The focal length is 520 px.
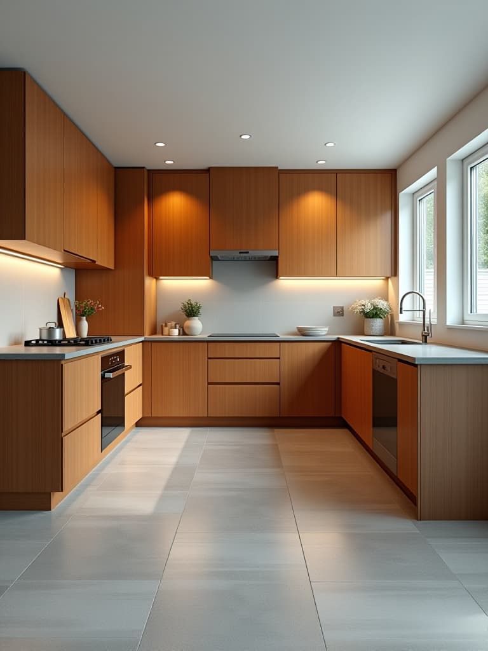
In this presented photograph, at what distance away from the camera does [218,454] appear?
3.85m

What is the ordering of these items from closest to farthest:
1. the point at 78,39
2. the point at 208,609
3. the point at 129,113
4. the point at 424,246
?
1. the point at 208,609
2. the point at 78,39
3. the point at 129,113
4. the point at 424,246

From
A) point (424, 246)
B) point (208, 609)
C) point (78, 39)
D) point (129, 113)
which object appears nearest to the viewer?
point (208, 609)

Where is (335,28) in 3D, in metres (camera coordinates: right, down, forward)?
(0.44, -1.44, 2.54)

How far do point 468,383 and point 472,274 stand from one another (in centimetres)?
129

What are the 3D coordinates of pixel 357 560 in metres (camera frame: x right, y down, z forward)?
(0.47, 0.97, 2.16)

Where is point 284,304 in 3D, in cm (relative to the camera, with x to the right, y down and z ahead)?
(42, -22, 543)

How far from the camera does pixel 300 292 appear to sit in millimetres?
5434

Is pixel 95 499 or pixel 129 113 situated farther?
pixel 129 113

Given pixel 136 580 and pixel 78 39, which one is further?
pixel 78 39

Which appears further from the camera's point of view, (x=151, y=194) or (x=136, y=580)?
(x=151, y=194)

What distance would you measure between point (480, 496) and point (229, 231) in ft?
10.5

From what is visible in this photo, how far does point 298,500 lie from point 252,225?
112 inches

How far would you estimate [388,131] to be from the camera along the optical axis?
396 centimetres

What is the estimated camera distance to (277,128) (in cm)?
388

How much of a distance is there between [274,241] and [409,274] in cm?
133

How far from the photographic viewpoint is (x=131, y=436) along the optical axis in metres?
4.48

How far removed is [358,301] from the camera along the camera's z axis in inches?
211

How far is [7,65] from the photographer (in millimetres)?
2885

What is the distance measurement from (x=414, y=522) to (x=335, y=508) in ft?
1.32

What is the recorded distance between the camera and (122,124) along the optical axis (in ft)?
12.5

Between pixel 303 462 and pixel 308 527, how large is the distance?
1.15 metres

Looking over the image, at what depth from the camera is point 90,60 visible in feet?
9.32
